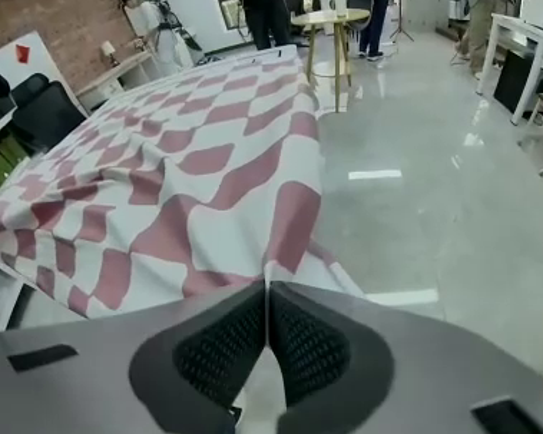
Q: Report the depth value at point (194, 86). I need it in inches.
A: 22.2 inches
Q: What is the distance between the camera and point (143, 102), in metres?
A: 0.600 metres
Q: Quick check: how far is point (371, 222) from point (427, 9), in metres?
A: 5.223 metres
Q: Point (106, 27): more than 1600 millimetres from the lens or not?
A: Yes
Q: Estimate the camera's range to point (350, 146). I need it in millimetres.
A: 1620 millimetres
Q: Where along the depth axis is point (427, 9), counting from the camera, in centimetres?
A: 271.3 centimetres
